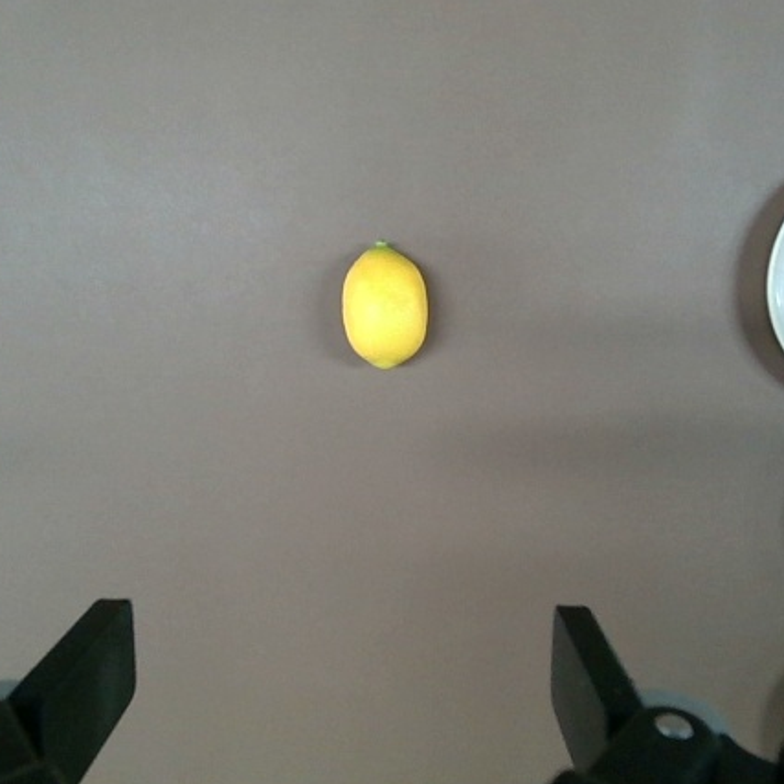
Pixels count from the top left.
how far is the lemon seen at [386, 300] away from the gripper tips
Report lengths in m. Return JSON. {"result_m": 0.36}
